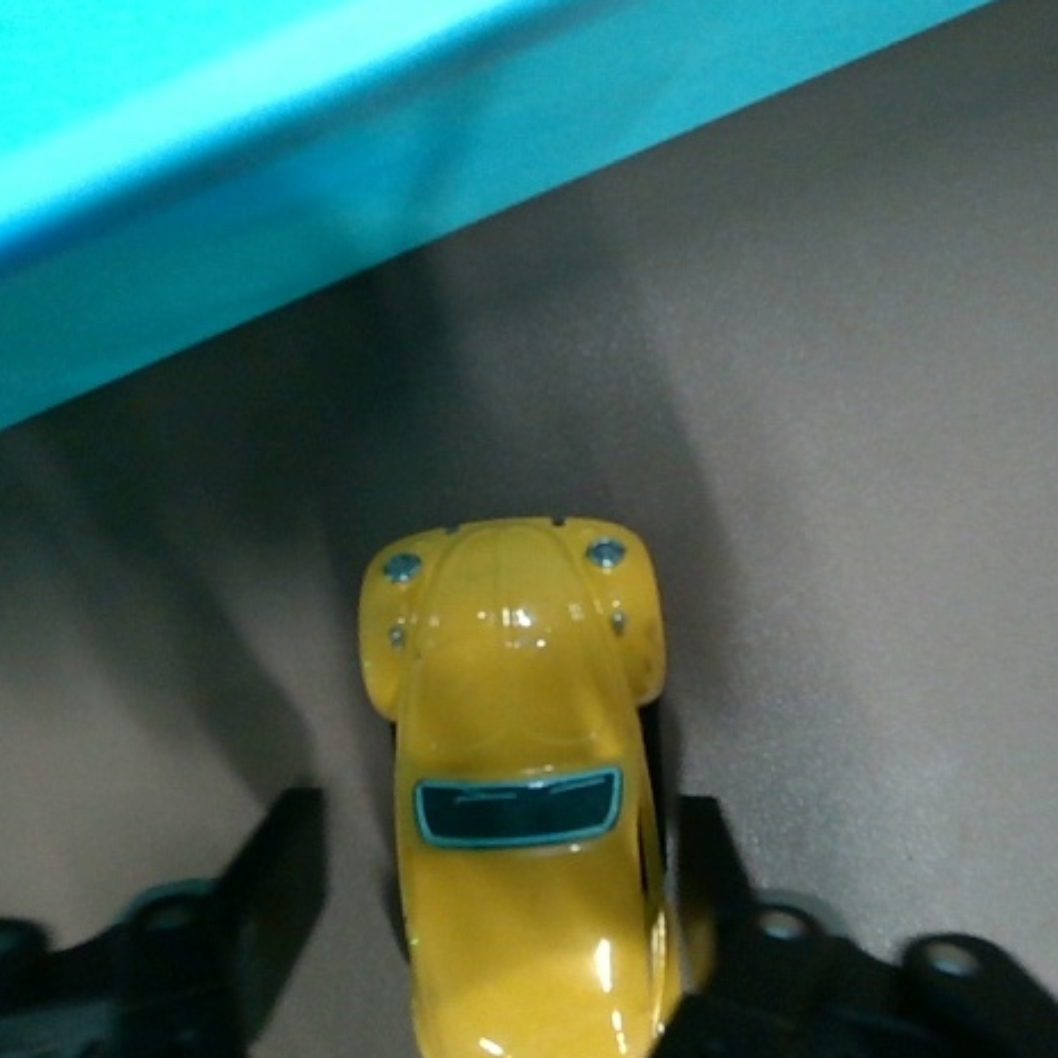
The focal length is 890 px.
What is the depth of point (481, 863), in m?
0.126
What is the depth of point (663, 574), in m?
0.154
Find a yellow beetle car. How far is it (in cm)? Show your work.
Position in the image: (510, 631)
Edges: (396, 801), (649, 789)
Apparent span = √((649 - 396)² + (801 - 789)²) = 253 px
Actual span ≈ 3.8 cm
Distance from the camera = focal length × actual span / apparent span = 890 × 3.8 / 253 = 13.4 cm
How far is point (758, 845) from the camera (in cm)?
16.3
